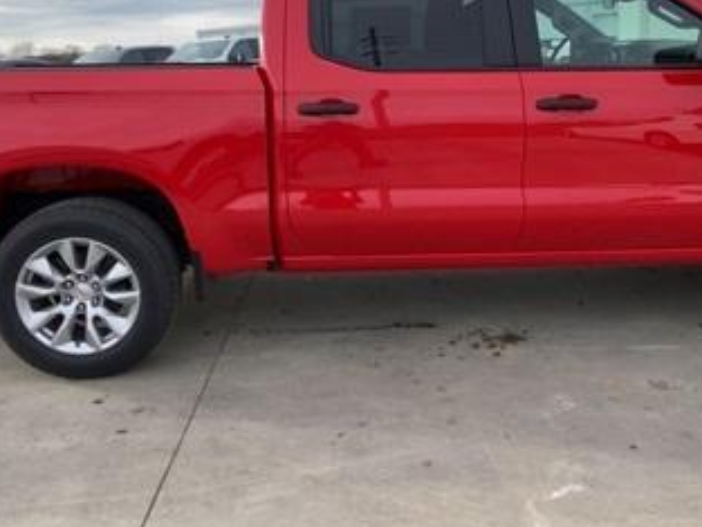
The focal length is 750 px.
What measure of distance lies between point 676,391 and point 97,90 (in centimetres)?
293

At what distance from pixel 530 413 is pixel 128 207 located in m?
2.11

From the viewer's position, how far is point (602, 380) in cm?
348

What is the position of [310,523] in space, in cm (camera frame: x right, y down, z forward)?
(-13, 85, 265)

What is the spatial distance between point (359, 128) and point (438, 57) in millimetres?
519

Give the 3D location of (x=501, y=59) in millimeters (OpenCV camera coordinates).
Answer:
(716, -970, 3464)

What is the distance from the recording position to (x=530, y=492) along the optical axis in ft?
8.93

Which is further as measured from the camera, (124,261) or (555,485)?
(124,261)

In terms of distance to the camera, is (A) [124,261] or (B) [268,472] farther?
(A) [124,261]

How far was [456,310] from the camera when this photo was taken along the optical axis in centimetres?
441

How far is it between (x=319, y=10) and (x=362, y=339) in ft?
5.66

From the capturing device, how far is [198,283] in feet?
12.6

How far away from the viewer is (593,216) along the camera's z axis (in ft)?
11.7

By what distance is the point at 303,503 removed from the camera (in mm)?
2764

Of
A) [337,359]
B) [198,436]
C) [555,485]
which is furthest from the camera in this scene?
[337,359]

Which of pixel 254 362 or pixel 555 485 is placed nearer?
pixel 555 485

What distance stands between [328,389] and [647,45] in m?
2.24

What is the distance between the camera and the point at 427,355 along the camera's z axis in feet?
12.6

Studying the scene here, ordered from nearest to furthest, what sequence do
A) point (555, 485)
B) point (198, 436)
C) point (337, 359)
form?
point (555, 485)
point (198, 436)
point (337, 359)

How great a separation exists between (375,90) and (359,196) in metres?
0.50

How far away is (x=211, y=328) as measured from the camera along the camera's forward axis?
14.5 feet

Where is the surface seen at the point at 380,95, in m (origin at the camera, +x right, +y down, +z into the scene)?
(0.14, -0.78, 3.44)

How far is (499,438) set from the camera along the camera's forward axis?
307cm
